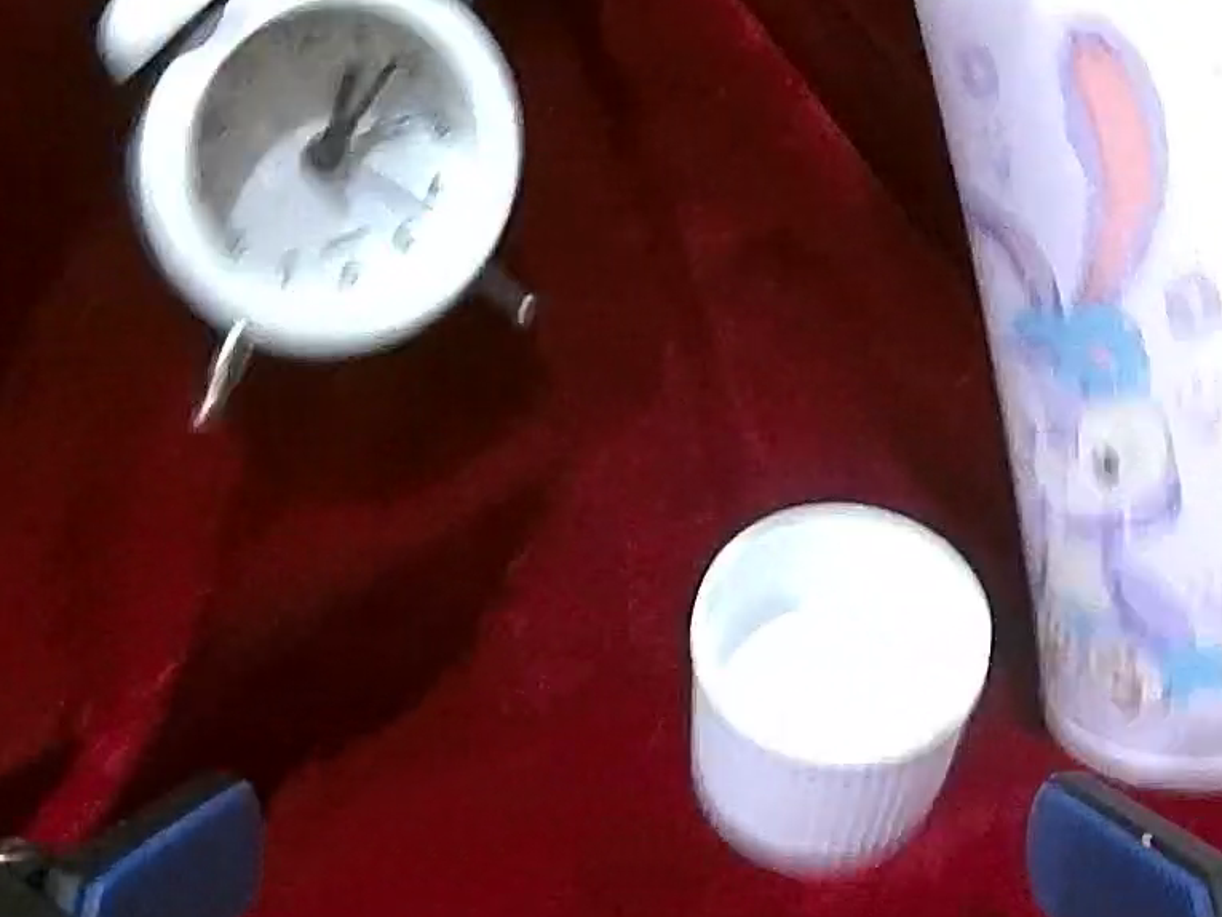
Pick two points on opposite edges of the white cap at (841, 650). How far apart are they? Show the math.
Real span: about 6.3 cm
Edges: (841, 502), (841, 874)
Span in pixels = 874 - 502 = 372 px
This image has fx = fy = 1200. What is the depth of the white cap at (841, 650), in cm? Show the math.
Distance from the camera = focal length * real span / span in pixels = 1200 * 6.3 / 372 = 20.3 cm
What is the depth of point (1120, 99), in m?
0.126
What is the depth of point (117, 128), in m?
0.125
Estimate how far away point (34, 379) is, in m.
0.132
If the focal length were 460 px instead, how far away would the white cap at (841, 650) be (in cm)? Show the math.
Distance from the camera = focal length * real span / span in pixels = 460 * 6.3 / 372 = 7.8 cm
